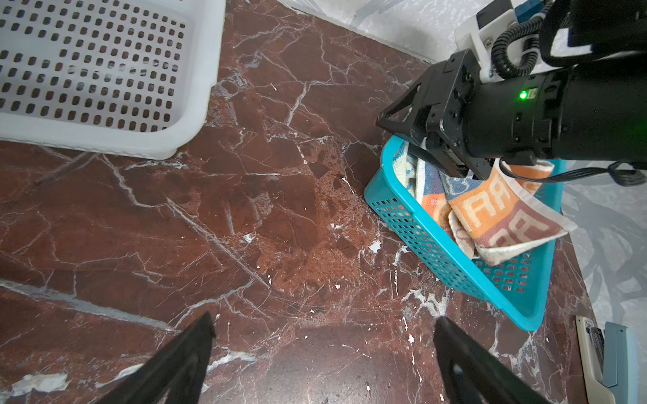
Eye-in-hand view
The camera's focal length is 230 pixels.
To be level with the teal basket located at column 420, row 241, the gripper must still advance 0.18 m.
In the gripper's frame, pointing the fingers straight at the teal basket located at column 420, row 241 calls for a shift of 0.13 m to the right and 0.09 m down.
